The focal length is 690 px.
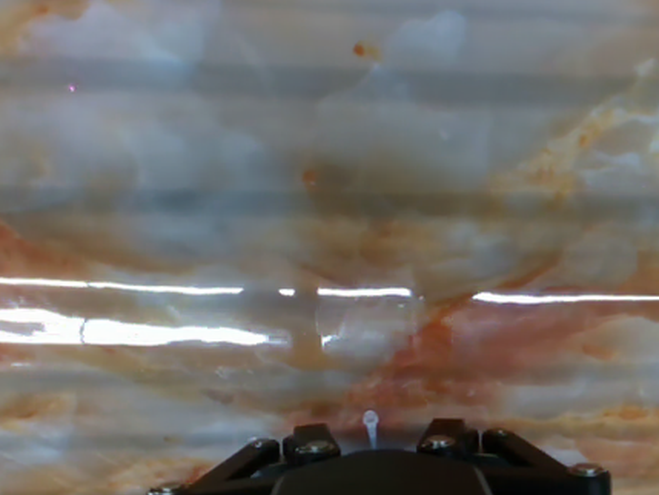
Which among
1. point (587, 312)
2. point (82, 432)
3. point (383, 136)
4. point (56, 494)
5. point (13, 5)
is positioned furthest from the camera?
point (56, 494)

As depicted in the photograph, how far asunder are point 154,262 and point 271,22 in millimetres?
89

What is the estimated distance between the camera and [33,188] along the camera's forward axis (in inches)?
8.10

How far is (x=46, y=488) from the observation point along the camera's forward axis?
30.8 centimetres

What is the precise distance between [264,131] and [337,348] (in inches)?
3.67

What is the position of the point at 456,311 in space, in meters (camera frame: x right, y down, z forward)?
(0.045, 0.023, 0.243)

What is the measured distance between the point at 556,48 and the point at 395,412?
6.33 inches

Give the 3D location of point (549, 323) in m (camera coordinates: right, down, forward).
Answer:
(0.080, 0.028, 0.248)

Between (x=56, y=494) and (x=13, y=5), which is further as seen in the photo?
(x=56, y=494)

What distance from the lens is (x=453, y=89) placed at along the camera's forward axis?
0.186 m

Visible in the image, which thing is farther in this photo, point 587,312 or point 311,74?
point 587,312

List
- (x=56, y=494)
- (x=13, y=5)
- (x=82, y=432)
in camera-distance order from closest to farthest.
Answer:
(x=13, y=5), (x=82, y=432), (x=56, y=494)

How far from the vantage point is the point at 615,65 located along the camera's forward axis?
182 millimetres

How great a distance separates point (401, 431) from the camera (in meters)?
0.290

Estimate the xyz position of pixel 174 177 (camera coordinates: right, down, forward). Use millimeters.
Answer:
(-44, -20, 204)

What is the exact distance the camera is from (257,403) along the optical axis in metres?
0.274

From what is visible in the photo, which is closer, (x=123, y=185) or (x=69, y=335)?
(x=123, y=185)

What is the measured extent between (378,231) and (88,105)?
0.090 metres

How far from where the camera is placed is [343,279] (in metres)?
0.231

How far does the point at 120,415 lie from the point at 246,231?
10.7cm

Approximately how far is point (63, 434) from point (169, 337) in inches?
2.88

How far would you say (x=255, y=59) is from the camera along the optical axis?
181mm

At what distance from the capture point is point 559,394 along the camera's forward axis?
0.276m
